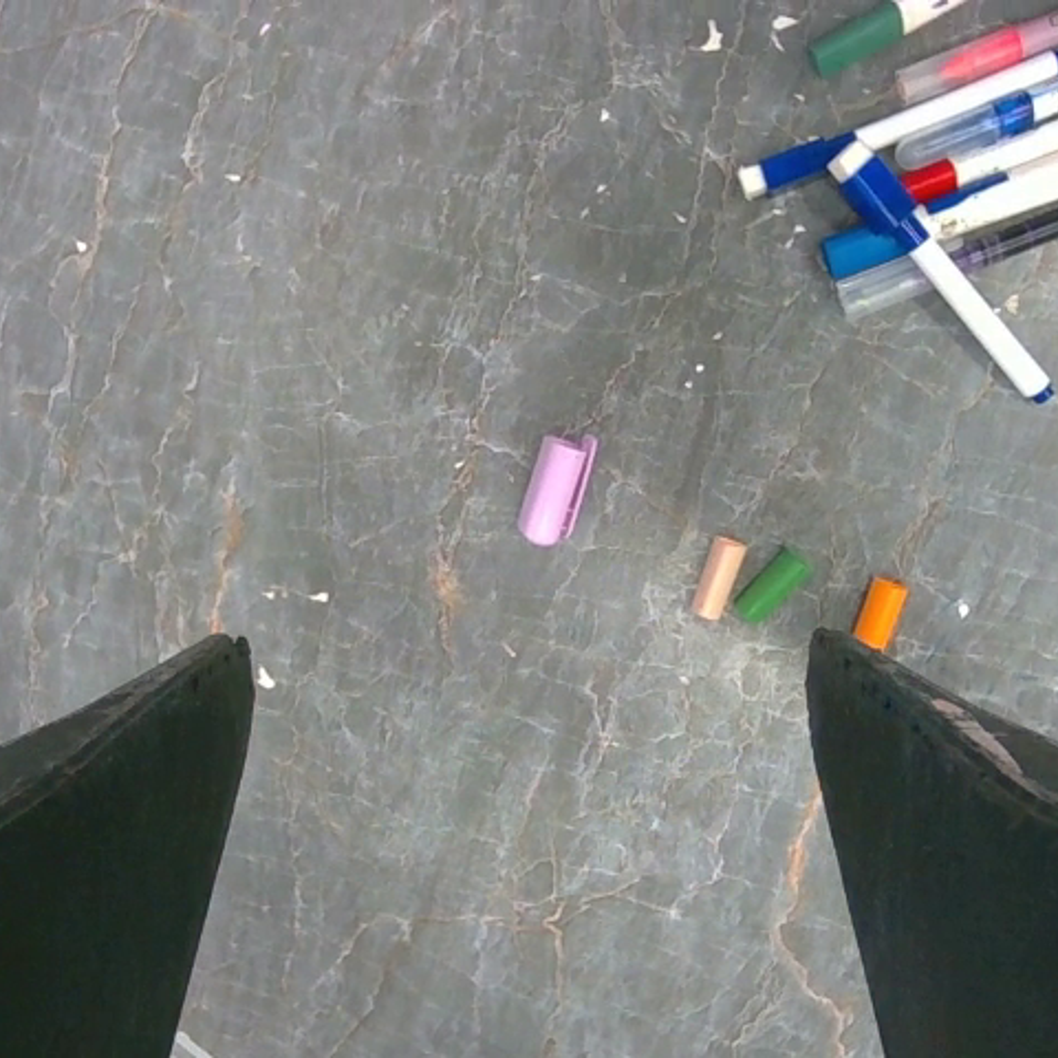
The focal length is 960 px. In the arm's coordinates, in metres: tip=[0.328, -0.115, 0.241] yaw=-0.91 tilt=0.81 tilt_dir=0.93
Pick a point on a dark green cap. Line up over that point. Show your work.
Dark green cap: at (785, 574)
Where the gripper would land: (688, 515)
Error right in the picture ≈ 0.037 m
Error up in the picture ≈ -0.020 m
Picture right, in the arm's axes = (cos(yaw), sin(yaw)) = (cos(-0.91), sin(-0.91)) = (0.614, -0.790)
Picture up, in the arm's axes = (-sin(yaw), cos(yaw)) = (0.790, 0.614)
Move = error right * picture right + error up * picture up = 0.037 * (0.614, -0.790) + (-0.020) * (0.790, 0.614) = (0.007, -0.042) m
New position = tip + move = (0.328, -0.115) + (0.007, -0.042) = (0.335, -0.157) m
Length of the move = sqrt(0.007^2 + (-0.042)^2) = 0.043 m
Already lined up (within 0.02 m)? 0.043 >= 0.02, so no
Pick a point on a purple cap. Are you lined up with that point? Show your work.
Purple cap: at (565, 461)
Where the gripper would land: (688, 515)
Error right in the picture ≈ -0.043 m
Error up in the picture ≈ 0.021 m
Picture right, in the arm's axes = (cos(yaw), sin(yaw)) = (cos(-0.91), sin(-0.91)) = (0.614, -0.790)
Picture up, in the arm's axes = (-sin(yaw), cos(yaw)) = (0.790, 0.614)
Move = error right * picture right + error up * picture up = -0.043 * (0.614, -0.790) + 0.021 * (0.790, 0.614) = (-0.010, 0.047) m
New position = tip + move = (0.328, -0.115) + (-0.010, 0.047) = (0.318, -0.068) m
Length of the move = sqrt((-0.010)^2 + 0.047^2) = 0.048 m
Lined up (within 0.02 m)? 0.048 >= 0.02, so no
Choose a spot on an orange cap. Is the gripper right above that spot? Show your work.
Orange cap: at (876, 616)
Where the gripper would land: (688, 515)
Error right in the picture ≈ 0.070 m
Error up in the picture ≈ -0.035 m
Picture right, in the arm's axes = (cos(yaw), sin(yaw)) = (cos(-0.91), sin(-0.91)) = (0.614, -0.790)
Picture up, in the arm's axes = (-sin(yaw), cos(yaw)) = (0.790, 0.614)
Move = error right * picture right + error up * picture up = 0.070 * (0.614, -0.790) + (-0.035) * (0.790, 0.614) = (0.015, -0.077) m
New position = tip + move = (0.328, -0.115) + (0.015, -0.077) = (0.343, -0.192) m
Length of the move = sqrt(0.015^2 + (-0.077)^2) = 0.078 m
Lined up (within 0.02 m)? 0.078 >= 0.02, so no
